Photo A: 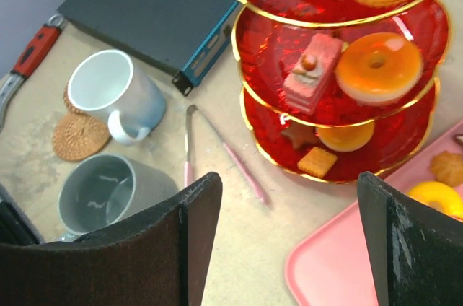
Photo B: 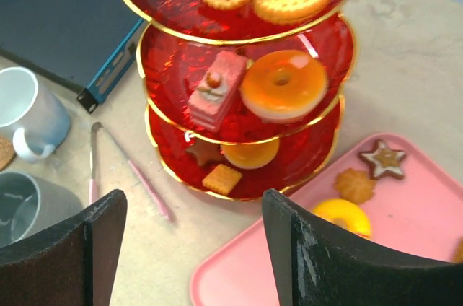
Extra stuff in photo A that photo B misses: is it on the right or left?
Left.
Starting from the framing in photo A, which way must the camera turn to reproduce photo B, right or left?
Right.
